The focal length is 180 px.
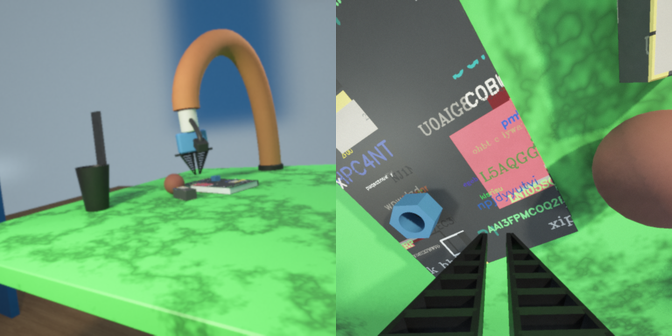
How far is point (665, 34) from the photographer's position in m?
0.071

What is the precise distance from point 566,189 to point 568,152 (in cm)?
2.8

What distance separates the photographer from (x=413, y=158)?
0.109 meters

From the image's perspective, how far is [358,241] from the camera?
0.544 ft

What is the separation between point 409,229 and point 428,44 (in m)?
0.105

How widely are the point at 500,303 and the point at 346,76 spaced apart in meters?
0.229

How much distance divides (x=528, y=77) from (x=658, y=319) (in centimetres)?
27.1

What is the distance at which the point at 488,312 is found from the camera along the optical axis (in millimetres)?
201

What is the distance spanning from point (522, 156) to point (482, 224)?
2.26 inches

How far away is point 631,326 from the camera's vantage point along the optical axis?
197 mm

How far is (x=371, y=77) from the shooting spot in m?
0.091

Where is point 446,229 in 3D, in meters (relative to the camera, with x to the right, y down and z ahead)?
(-0.042, 0.044, 0.131)

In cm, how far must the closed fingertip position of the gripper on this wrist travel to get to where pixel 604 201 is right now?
8.7

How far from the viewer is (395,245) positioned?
16.5 centimetres

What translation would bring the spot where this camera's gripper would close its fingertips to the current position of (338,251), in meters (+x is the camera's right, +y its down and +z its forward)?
(-0.154, 0.041, 0.075)

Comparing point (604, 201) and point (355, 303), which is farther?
point (355, 303)

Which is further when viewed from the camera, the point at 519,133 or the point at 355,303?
the point at 355,303

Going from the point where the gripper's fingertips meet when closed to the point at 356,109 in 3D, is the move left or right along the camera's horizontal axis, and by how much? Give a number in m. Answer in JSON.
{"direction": "left", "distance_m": 0.076}

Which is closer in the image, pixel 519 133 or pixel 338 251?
pixel 519 133

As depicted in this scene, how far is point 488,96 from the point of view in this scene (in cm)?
9.2

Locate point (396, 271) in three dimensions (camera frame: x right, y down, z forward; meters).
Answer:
(-0.107, 0.103, 0.180)

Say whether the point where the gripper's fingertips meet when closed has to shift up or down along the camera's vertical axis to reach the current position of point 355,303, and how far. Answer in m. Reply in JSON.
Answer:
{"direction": "down", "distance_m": 0.118}

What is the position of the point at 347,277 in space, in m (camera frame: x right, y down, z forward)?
(-0.163, 0.114, 0.189)

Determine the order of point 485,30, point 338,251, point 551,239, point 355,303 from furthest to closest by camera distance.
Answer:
point 355,303, point 338,251, point 551,239, point 485,30

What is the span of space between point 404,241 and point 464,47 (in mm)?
137

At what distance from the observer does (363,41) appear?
0.085 meters

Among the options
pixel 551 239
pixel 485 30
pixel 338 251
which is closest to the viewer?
pixel 485 30
